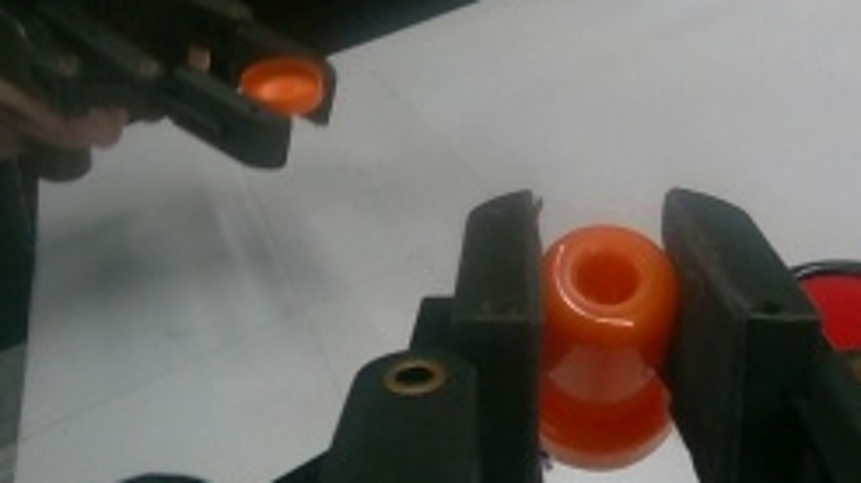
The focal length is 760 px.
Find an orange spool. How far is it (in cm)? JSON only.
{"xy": [610, 274], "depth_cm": 9.6}
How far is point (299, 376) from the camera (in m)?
0.27
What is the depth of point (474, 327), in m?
0.07
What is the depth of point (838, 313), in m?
0.22
